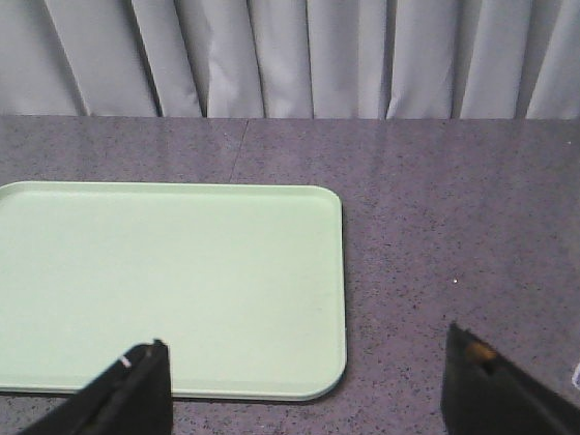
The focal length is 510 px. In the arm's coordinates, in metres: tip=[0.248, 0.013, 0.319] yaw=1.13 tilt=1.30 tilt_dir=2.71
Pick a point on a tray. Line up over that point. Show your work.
Tray: pixel (84, 271)
Where the gripper would land: below the picture
Gap right in the picture: about -0.202 m
Gap up in the picture: about 0.278 m
Picture right, in the arm's axes = (cos(yaw), sin(yaw)) = (cos(1.13), sin(1.13)) = (0.427, 0.904)
Picture up, in the arm's axes = (-sin(yaw), cos(yaw)) = (-0.904, 0.427)
Move = gap right * picture right + gap up * picture up = -0.202 * (0.427, 0.904) + 0.278 * (-0.904, 0.427) = (-0.338, -0.064) m
New position = tip + move = (0.248, 0.013) + (-0.338, -0.064) = (-0.090, -0.051) m
Length of the move = sqrt((-0.338)^2 + (-0.064)^2) = 0.344 m
Already lined up (within 0.02 m)? 0.344 >= 0.02, so no
